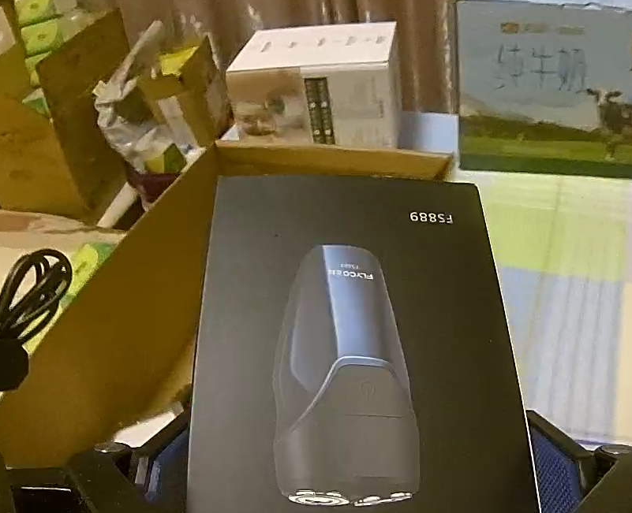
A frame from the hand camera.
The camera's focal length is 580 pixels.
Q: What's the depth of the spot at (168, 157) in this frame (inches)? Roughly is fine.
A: Depth: 46 in.
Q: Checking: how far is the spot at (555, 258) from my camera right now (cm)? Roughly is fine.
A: Roughly 51 cm.
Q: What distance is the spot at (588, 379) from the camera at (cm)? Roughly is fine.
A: Roughly 41 cm.
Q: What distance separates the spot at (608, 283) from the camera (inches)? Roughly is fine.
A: Roughly 19 in.
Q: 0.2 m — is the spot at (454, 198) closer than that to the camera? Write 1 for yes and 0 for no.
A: 1
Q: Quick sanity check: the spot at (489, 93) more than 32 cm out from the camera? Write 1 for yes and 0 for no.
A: 1
